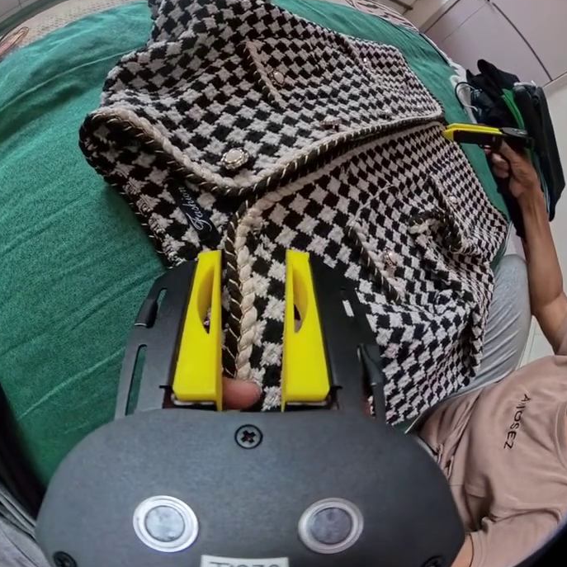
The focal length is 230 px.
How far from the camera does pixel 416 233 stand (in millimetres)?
292

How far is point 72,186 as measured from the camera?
15.4 centimetres

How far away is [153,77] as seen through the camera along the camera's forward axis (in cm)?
16.7

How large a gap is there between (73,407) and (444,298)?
46.3 centimetres

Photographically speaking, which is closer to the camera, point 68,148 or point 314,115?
point 68,148

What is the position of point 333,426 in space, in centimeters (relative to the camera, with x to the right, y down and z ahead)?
(1.4, 3.8, 5.5)

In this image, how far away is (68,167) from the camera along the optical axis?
152 millimetres

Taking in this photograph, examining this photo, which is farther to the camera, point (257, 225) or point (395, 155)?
point (395, 155)

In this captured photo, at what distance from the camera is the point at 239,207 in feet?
0.65

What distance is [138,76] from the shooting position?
15.6 centimetres

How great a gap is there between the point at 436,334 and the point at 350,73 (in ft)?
1.34

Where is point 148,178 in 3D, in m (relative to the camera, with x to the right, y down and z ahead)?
(-0.122, -0.094, 0.174)

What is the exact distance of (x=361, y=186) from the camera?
0.26 meters

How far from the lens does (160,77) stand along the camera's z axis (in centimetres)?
17.2

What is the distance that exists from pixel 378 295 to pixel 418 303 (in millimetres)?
85

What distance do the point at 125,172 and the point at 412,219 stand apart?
347mm

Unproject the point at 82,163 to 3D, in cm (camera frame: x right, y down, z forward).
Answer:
(-20.4, -11.9, 15.7)

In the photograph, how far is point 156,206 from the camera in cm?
17.6

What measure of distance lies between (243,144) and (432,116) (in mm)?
414

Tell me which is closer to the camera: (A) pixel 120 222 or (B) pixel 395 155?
(A) pixel 120 222

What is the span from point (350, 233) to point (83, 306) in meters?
0.28
